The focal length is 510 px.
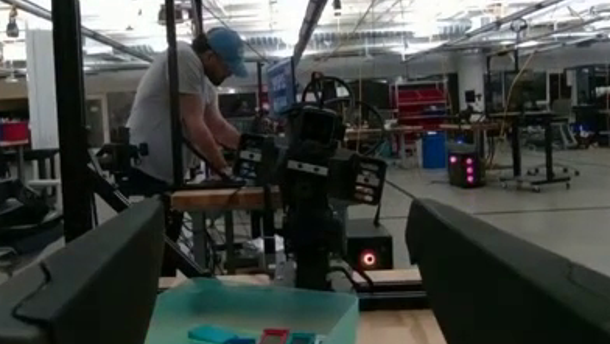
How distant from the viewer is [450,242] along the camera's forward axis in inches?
3.70

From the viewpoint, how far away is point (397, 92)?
643.0 cm

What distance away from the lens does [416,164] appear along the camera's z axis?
7.05 meters

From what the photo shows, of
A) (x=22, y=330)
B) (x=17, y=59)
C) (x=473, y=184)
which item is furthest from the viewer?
(x=473, y=184)

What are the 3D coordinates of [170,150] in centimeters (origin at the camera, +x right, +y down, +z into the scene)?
(-58.8, -9.5, 215.0)

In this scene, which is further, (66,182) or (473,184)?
(473,184)

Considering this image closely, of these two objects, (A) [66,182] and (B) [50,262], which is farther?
(A) [66,182]

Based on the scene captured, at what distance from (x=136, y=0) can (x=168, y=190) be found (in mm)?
3845

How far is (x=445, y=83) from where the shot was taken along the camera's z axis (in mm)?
6471

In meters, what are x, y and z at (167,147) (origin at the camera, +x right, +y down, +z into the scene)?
(-0.605, -0.109, 2.159)

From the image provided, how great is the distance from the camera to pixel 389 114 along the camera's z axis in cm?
648.0

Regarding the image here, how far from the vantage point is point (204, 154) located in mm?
2150

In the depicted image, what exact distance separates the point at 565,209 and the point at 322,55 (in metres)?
3.01

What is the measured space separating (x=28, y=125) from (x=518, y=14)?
5.88 meters

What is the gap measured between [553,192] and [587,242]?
5.922ft

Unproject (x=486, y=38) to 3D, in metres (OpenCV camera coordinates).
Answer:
(2.250, -1.687, 6.506)

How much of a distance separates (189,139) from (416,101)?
4.79m

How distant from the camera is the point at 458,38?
6369mm

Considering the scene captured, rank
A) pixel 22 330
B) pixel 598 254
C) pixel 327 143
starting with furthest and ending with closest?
pixel 598 254 > pixel 327 143 > pixel 22 330

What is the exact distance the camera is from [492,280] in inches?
3.28

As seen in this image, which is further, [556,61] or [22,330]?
[556,61]

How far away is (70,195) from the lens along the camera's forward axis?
744 millimetres

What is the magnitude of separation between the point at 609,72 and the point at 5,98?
698.9cm
